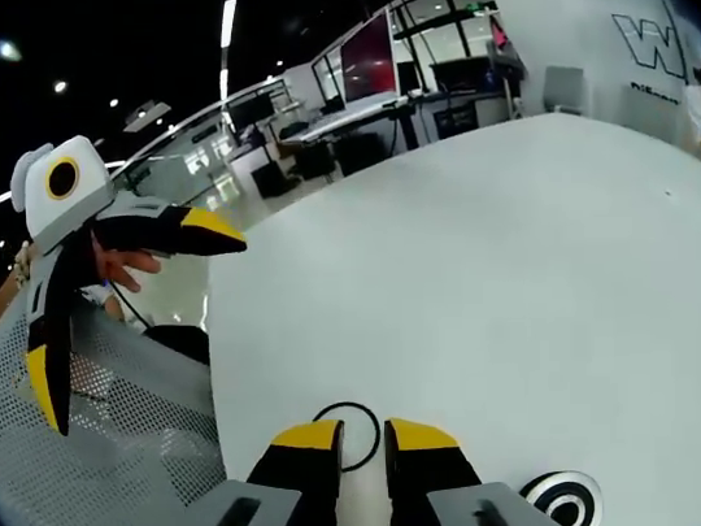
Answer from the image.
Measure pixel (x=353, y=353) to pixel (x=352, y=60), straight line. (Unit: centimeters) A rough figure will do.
80 cm.
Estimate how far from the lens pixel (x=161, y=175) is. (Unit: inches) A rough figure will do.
169 in.
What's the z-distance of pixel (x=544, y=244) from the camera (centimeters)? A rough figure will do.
20 cm.
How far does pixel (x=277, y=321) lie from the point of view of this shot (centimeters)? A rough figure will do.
23 cm.
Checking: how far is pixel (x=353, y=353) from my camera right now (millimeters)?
177 mm.
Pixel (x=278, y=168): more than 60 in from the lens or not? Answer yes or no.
Yes.
